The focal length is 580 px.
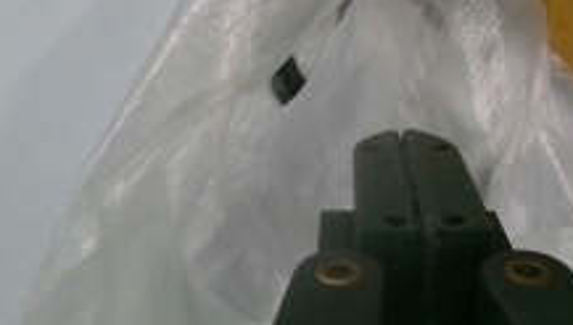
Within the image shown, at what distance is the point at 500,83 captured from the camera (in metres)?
0.125

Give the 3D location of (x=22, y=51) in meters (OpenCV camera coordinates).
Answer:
(-0.057, -0.024, 0.131)

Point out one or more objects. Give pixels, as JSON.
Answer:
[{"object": "bag", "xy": [223, 183]}]

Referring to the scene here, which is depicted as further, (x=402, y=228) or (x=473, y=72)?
(x=473, y=72)

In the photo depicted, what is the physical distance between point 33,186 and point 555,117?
0.113 m

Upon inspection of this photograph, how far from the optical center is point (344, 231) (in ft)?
0.285

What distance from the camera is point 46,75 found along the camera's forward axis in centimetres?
13.0

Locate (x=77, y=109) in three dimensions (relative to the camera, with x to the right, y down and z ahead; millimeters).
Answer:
(-44, -11, 127)

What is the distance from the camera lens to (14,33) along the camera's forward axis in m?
0.133

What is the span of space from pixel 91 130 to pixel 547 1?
0.101 meters

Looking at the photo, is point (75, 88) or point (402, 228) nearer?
point (402, 228)

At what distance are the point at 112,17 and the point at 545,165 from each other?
4.13 inches

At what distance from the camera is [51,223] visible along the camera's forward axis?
12.1 centimetres

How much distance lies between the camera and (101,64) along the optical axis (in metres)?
0.132

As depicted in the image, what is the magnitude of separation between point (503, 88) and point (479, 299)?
0.068 m

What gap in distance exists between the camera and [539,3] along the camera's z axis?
12.1cm

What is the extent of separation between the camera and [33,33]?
133 mm
